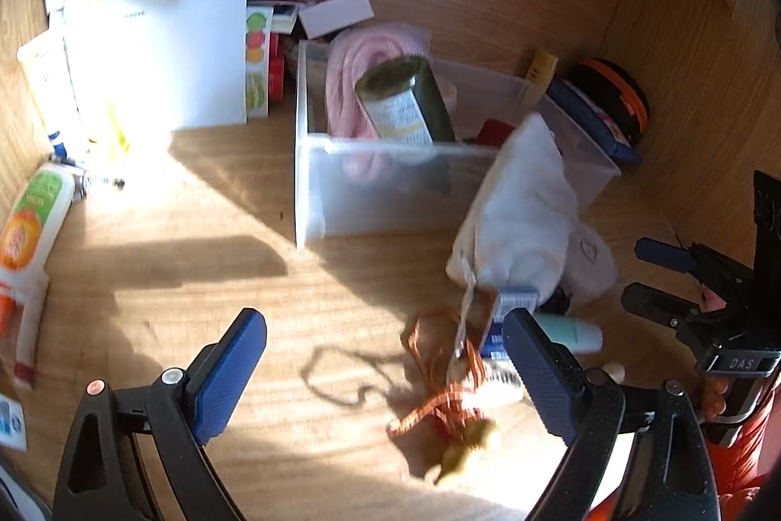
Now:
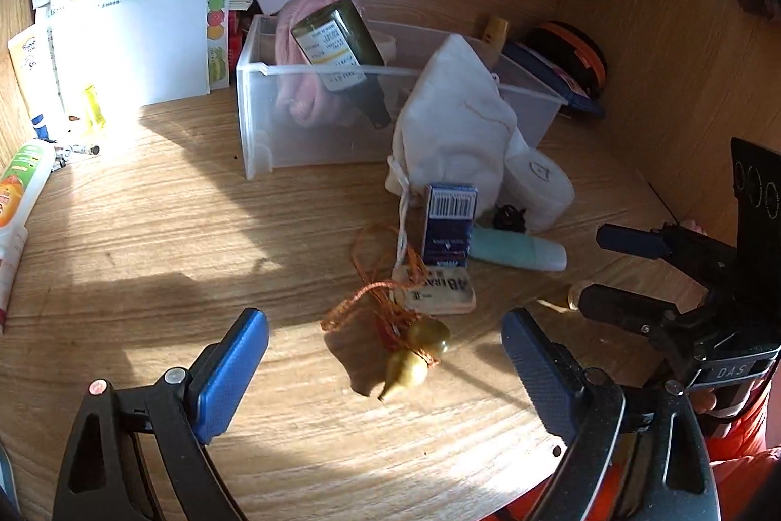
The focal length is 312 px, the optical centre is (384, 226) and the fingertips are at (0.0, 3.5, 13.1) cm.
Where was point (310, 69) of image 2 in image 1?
[379, 145]
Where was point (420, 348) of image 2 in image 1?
[474, 443]
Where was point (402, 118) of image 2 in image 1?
[476, 212]
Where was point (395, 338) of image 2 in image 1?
[453, 435]
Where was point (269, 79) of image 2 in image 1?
[332, 157]
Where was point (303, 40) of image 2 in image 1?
[372, 107]
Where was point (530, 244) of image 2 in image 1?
[572, 329]
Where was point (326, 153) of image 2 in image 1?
[381, 220]
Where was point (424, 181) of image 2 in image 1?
[491, 280]
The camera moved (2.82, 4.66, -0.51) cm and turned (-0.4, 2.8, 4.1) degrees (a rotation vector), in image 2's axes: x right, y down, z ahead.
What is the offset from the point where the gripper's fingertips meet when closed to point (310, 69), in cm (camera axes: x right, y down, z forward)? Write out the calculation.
Same point in image 1: (379, 145)
Lens distortion: too large to triangulate
Depth ≈ 15.0 cm
Right of the camera ≈ -4.0 cm
Down from the camera ≈ -8.4 cm
From the fingertips = (right, down, depth) - fingertips = (-4.0, -8.4, 15.0) - (0.0, 3.5, 13.1) = (-4.0, -11.9, 1.9) cm
Would the fingertips close on that exact spot? no
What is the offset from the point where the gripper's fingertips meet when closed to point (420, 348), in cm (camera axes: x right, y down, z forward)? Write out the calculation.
Same point in image 1: (474, 443)
Lens distortion: too large to triangulate
Depth ≈ 12.1 cm
Right of the camera ≈ 1.5 cm
Down from the camera ≈ 5.1 cm
From the fingertips = (right, down, depth) - fingertips = (1.5, 5.1, 12.1) - (0.0, 3.5, 13.1) = (1.5, 1.6, -1.0) cm
Would the fingertips close on that exact spot? maybe
